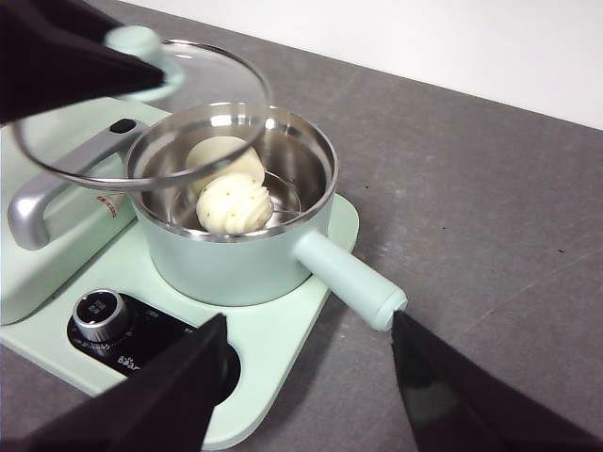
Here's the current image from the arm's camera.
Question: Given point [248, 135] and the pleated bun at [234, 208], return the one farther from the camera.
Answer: Probably point [248, 135].

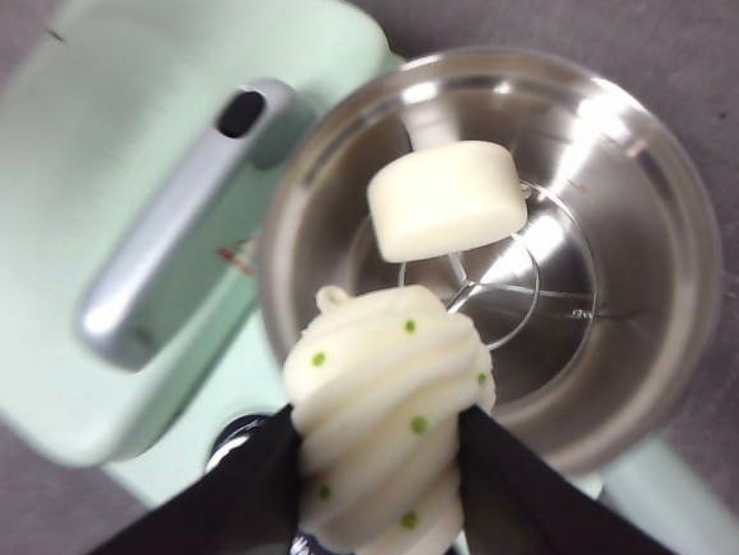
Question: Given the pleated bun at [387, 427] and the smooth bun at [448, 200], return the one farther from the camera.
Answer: Probably the smooth bun.

